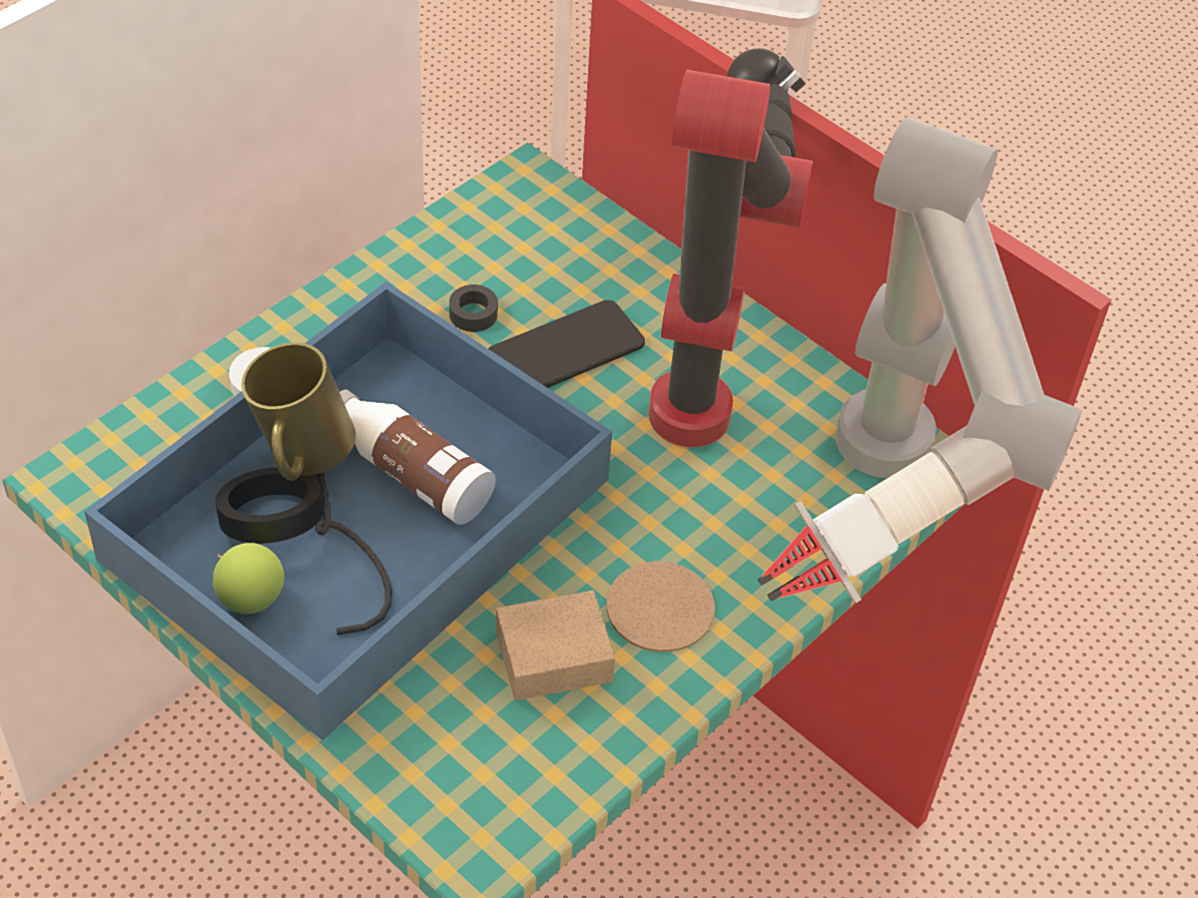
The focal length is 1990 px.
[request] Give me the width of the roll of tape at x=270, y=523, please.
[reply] 10cm.
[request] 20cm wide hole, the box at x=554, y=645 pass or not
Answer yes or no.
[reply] Yes.
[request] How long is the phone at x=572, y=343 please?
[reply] 14cm.
